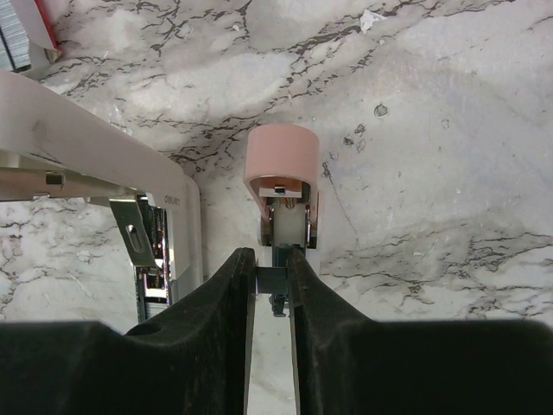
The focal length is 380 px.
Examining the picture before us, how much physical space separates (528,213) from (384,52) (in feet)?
0.319

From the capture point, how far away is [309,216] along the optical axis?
0.503 ft

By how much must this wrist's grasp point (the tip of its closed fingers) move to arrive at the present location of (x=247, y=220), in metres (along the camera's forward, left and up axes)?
(0.033, 0.012, 0.014)

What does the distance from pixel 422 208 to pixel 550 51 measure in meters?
0.082

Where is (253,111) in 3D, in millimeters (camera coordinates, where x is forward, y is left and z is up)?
(170, 10, 43)

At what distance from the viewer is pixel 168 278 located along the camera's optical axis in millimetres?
162

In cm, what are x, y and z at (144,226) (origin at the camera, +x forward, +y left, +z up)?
(14.4, 5.0, -0.7)

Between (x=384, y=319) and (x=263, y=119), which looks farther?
(x=384, y=319)

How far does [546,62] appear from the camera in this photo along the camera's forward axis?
152mm

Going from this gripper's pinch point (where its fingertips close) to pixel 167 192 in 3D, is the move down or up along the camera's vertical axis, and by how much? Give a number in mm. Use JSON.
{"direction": "up", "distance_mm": 25}

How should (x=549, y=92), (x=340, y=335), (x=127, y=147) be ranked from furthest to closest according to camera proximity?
(x=549, y=92), (x=127, y=147), (x=340, y=335)

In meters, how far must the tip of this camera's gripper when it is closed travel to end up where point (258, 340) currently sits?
0.069

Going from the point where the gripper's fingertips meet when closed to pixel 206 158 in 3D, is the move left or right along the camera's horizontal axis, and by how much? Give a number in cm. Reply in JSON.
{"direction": "left", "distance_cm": 3.1}

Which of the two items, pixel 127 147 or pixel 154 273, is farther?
pixel 154 273

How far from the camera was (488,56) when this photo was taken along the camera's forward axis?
15.4 cm

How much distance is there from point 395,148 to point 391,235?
0.041 metres

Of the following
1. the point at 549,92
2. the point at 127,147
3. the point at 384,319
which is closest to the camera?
the point at 127,147

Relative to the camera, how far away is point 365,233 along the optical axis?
0.581ft

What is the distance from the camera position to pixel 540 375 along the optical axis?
0.030 metres

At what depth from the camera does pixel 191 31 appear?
0.165 meters

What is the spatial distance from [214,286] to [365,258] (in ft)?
0.320

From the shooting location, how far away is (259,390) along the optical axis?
20.4 centimetres

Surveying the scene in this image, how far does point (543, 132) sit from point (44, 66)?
224 mm

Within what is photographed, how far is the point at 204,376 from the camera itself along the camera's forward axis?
62 mm

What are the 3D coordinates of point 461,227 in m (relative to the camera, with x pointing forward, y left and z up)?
(0.171, -0.086, -0.009)

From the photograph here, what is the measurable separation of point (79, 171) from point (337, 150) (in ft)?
0.362

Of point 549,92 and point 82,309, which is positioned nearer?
point 549,92
